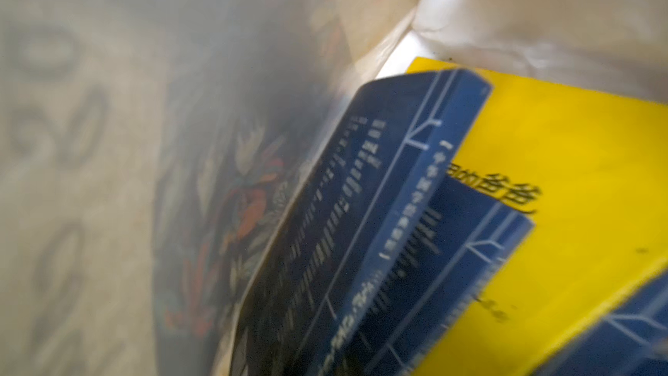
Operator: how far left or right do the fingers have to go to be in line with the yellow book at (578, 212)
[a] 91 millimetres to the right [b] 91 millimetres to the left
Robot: a
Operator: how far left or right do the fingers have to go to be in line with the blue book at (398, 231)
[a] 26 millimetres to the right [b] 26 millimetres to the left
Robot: a
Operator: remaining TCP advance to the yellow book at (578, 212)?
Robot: 18 millimetres
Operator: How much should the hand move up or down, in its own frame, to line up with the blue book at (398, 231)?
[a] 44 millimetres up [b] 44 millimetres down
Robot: a
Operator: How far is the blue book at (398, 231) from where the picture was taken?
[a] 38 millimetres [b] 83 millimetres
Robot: b
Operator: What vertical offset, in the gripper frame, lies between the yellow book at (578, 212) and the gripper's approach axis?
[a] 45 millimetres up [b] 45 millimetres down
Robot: a
